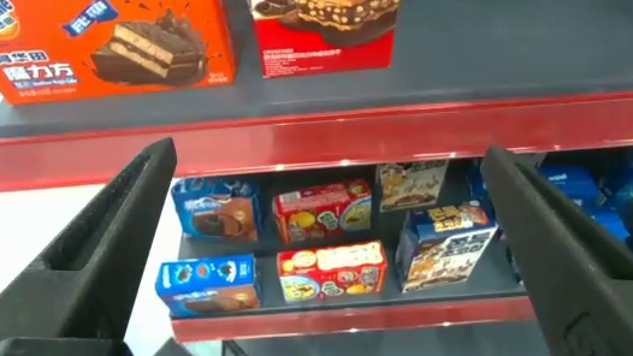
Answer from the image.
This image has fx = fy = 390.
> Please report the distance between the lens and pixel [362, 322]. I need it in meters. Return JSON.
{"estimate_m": 0.572}
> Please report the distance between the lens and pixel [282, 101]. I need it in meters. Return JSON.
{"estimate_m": 0.264}
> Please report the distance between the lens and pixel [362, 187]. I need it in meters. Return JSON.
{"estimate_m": 0.591}
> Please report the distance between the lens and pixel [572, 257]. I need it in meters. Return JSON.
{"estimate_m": 0.087}
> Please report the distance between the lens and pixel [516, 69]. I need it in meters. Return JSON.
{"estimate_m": 0.288}
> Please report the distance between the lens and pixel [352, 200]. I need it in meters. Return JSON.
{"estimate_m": 0.580}
